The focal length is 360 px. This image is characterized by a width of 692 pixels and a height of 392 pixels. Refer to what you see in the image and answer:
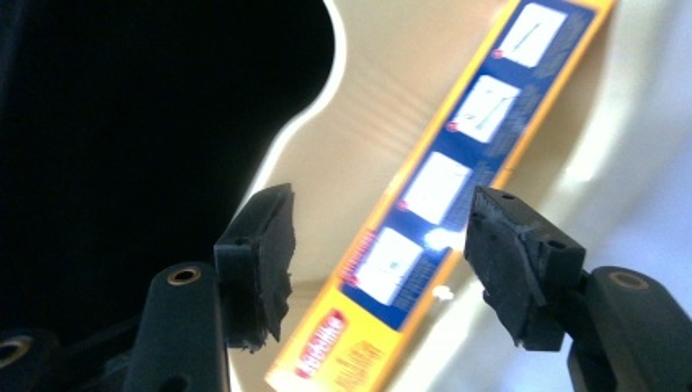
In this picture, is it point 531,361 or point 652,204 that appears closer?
point 652,204

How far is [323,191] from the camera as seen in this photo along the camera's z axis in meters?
0.260

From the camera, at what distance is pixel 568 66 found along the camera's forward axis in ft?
0.636

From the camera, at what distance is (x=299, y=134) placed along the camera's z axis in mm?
239

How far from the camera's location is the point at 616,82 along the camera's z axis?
0.231 metres

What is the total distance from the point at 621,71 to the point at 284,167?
231 millimetres

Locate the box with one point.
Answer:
(457, 172)

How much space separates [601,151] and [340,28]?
0.190m

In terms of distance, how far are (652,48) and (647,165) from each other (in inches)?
2.99

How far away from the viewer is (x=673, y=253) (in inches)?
7.81

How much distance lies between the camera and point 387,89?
25.2 cm

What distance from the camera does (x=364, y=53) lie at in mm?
238

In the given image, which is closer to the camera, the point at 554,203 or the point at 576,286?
the point at 576,286

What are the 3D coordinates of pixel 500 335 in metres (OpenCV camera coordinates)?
(0.110, 0.098, 0.250)

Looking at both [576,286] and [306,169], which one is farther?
[306,169]

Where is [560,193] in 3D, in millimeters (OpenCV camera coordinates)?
(149, -2, 243)

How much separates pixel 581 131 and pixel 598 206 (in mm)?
53

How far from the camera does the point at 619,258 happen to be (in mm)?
215
